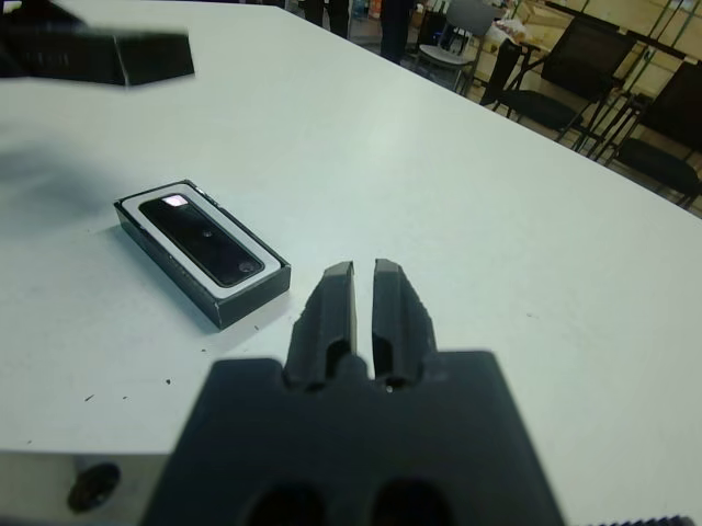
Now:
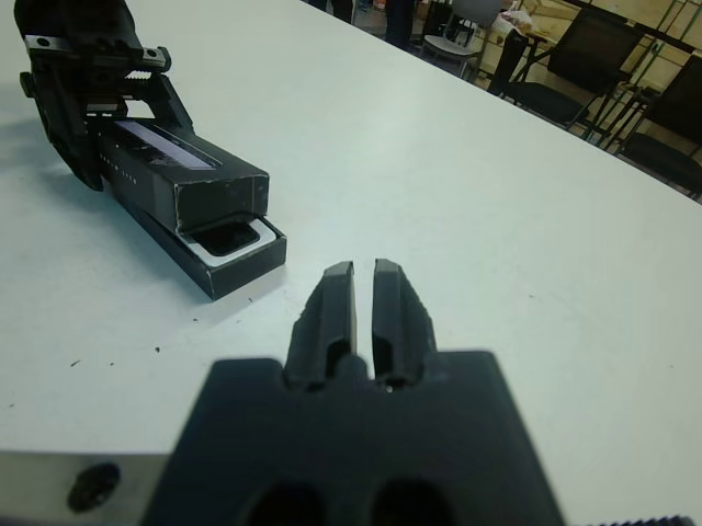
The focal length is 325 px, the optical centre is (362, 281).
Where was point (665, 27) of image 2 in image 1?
[656, 35]
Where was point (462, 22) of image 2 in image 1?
[456, 30]
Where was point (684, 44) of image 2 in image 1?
[676, 51]
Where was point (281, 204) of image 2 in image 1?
[285, 230]
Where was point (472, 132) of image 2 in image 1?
[467, 148]
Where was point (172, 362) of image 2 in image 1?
[183, 393]
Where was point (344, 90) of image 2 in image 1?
[343, 109]
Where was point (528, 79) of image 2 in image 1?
[522, 87]
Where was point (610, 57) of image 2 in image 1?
[603, 64]
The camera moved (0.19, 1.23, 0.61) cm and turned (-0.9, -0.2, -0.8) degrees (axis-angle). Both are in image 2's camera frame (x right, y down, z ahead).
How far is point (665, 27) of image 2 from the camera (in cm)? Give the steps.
Match in image 1: (656, 35)
Lens distortion: too large to triangulate
Depth by eye ≈ 175.7 cm
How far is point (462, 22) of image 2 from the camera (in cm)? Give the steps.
Match in image 1: (456, 30)
Lens distortion: small
Corrected for the turn = (456, 30) rotated by (0.9, 0.2, 0.8) degrees = (462, 23)
Shift in y = 23 - 22 = 1 px, too small to triangulate
Depth by eye ≈ 242.7 cm
